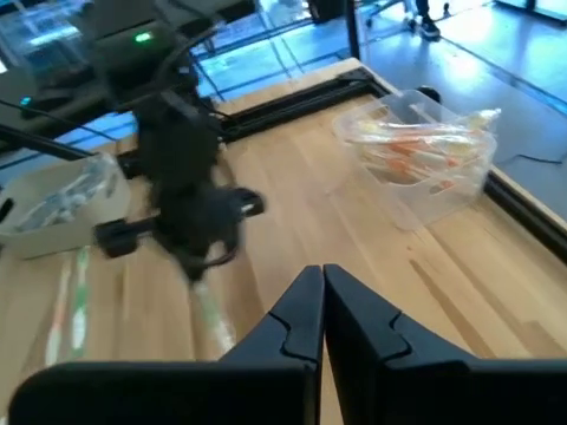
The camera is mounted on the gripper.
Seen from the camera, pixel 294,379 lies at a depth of three centimetres.
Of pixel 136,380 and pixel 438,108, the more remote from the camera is pixel 438,108.
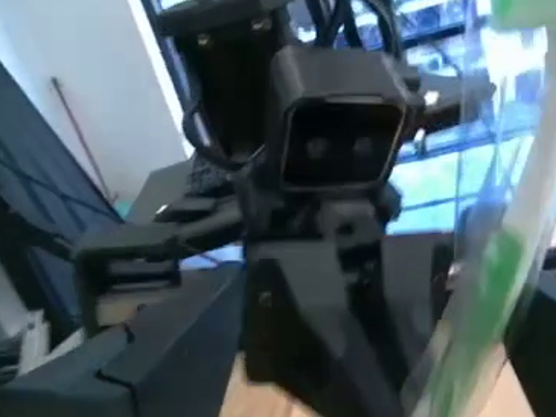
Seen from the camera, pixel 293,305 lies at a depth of sixteen centimetres.
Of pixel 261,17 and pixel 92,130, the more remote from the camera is pixel 92,130.
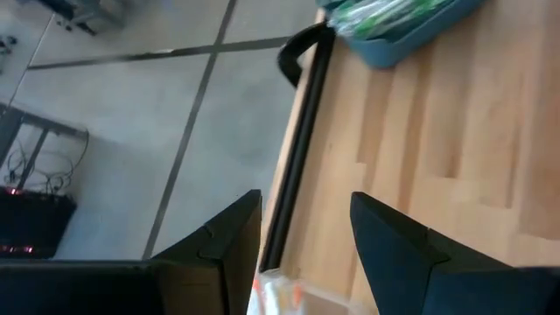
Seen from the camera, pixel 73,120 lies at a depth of two hundred eighty-three centimetres.
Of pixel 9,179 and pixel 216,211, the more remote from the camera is pixel 9,179.
